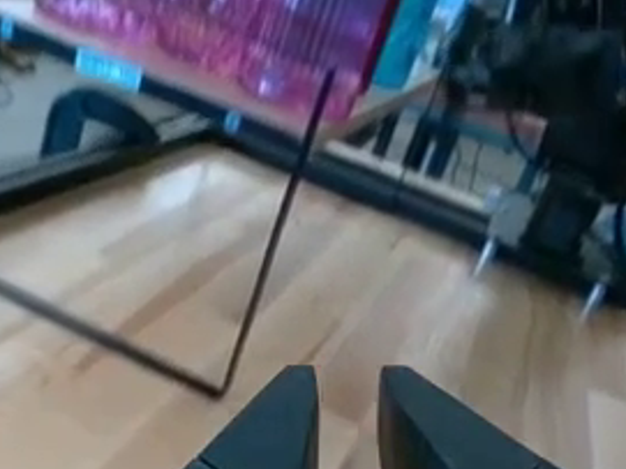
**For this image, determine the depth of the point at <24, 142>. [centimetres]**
Around 304.9cm.

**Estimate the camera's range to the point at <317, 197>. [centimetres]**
Around 74.2cm.

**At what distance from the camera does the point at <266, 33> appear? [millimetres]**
Around 373mm.

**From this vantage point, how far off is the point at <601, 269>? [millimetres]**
Around 728mm.

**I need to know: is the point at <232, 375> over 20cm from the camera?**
Yes.

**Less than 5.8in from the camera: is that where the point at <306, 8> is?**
No.

